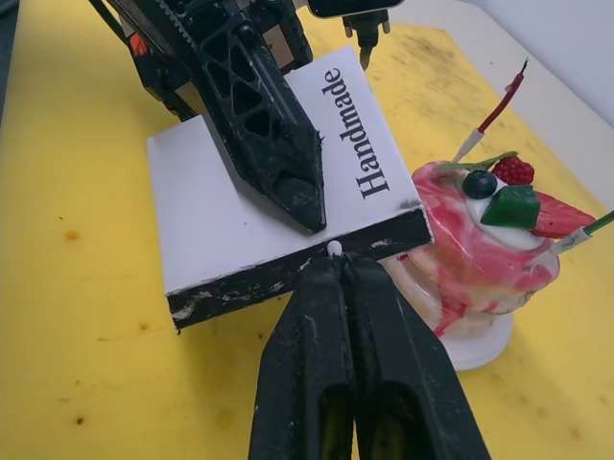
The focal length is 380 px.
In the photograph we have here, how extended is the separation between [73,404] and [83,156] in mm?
131

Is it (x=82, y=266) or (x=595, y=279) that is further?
(x=595, y=279)

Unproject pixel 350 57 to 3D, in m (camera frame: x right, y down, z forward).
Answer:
(0.015, -0.059, 0.129)

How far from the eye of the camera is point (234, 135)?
0.385 ft

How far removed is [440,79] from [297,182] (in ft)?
1.280

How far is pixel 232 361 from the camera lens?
0.537 feet

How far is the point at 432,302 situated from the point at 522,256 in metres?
0.045

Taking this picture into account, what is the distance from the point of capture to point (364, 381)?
2.45 inches

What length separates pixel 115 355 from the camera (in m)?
0.151

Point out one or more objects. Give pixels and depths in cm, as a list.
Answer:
- match (334, 249): 10.7 cm

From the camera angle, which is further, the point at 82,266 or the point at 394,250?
the point at 82,266

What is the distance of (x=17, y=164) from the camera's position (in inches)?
7.45

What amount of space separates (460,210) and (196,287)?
120 mm

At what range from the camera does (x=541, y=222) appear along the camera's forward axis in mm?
162

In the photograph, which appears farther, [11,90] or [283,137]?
[11,90]

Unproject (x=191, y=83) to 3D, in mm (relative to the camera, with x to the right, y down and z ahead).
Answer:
(-42, -52, 134)

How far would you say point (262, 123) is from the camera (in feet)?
0.389

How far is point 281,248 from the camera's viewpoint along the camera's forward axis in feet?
0.368
